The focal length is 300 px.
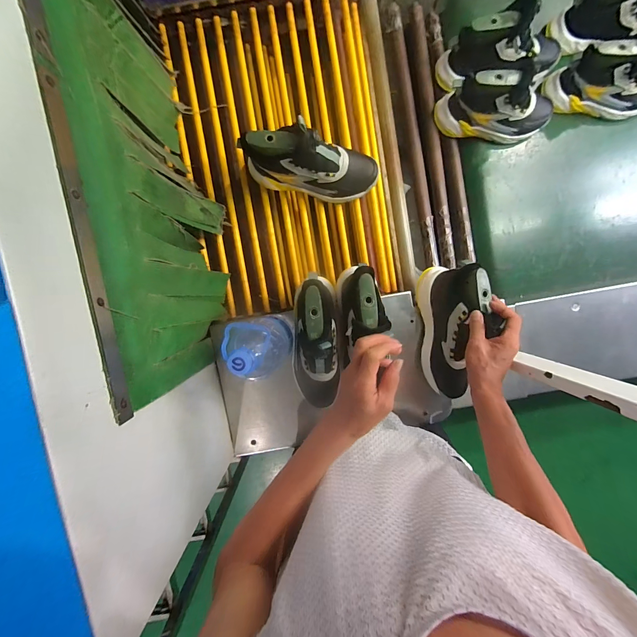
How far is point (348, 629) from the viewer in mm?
212

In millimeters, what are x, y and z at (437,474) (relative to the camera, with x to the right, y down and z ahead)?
(166, 219, 422)

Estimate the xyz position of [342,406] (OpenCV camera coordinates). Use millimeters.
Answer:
(31, 113, 390)

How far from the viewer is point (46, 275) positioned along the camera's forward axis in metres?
0.278

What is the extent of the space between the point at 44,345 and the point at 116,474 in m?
0.159

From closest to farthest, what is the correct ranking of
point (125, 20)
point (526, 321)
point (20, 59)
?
point (20, 59) < point (125, 20) < point (526, 321)

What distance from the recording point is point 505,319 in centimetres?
48.4

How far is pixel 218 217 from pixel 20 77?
1.143 feet

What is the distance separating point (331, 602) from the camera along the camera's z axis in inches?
9.36

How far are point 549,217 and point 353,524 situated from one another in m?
0.825

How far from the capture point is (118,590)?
300 millimetres

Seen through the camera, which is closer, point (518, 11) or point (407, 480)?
point (407, 480)

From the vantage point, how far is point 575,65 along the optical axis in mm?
626

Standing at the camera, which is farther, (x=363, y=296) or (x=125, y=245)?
(x=363, y=296)

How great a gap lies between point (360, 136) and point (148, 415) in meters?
0.663

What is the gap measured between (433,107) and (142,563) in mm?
960

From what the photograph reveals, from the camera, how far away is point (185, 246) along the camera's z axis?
1.954 ft

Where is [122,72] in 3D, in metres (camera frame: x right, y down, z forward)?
(-0.303, -0.380, 0.467)

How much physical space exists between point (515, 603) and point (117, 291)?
1.566 feet

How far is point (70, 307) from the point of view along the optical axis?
11.88 inches

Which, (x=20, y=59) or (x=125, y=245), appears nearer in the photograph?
(x=20, y=59)

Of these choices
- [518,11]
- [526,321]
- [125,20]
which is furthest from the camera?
[526,321]

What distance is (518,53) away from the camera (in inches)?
23.89
